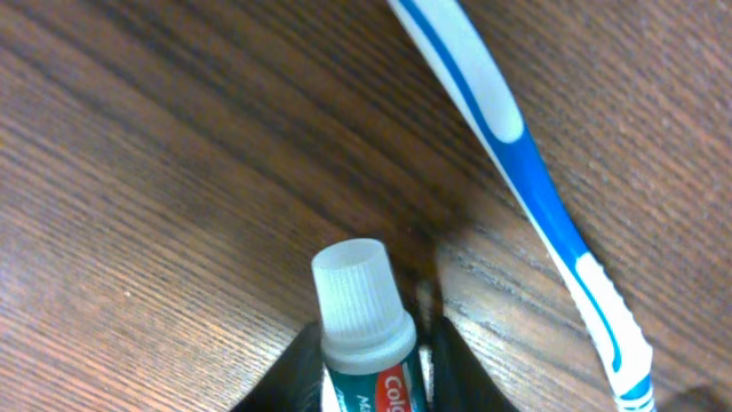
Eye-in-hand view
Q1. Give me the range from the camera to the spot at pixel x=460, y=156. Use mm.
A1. 88 mm

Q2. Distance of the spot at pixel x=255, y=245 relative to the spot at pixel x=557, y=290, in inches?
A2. 3.1 in

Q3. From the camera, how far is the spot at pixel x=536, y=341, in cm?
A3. 9.9 cm

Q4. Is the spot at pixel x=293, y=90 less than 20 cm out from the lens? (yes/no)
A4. Yes

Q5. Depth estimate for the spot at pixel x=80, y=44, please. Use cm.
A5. 8.1 cm

